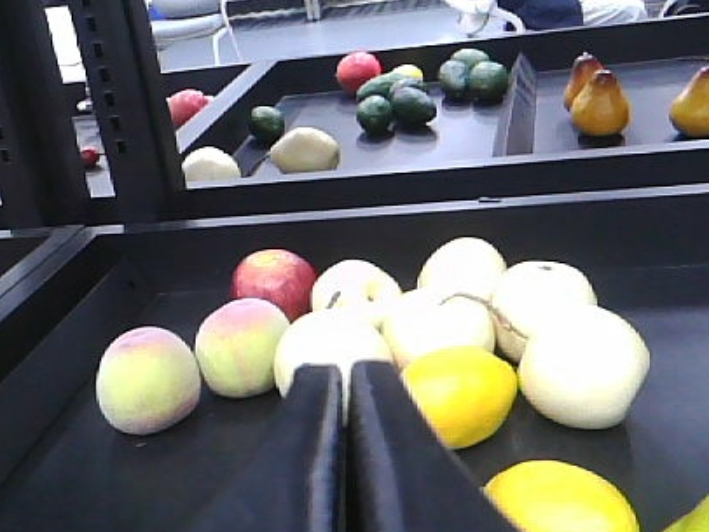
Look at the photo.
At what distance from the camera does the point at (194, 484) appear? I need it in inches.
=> Approx. 23.6 inches.
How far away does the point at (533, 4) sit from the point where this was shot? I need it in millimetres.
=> Approx. 3096 millimetres.
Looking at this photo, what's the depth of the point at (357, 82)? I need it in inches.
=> Approx. 59.7 inches.
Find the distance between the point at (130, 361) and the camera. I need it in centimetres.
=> Approx. 64.0 centimetres.
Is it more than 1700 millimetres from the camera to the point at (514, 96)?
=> No.
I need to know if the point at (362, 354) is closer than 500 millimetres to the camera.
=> No.
